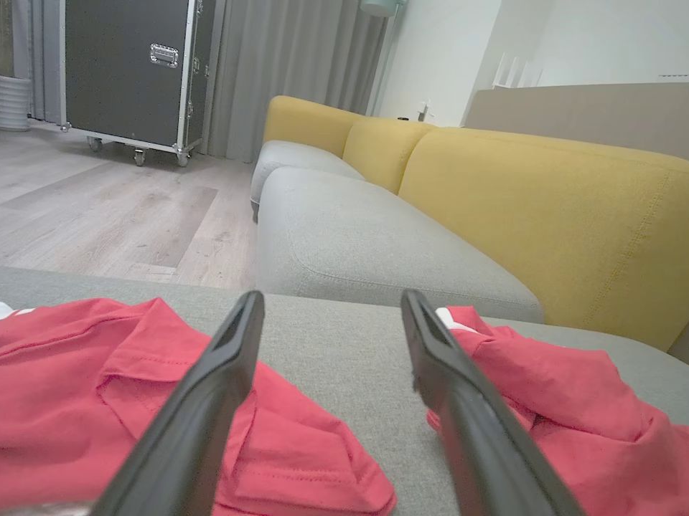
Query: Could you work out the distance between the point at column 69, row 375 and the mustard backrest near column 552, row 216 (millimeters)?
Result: 911 mm.
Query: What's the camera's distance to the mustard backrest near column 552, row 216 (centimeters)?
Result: 82.1 cm.
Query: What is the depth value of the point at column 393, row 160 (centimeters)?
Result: 174.8 cm.
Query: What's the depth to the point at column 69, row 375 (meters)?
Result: 0.168 m.
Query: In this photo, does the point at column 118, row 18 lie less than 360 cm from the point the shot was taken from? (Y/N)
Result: Y.
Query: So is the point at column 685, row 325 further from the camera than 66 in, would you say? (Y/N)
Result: N.
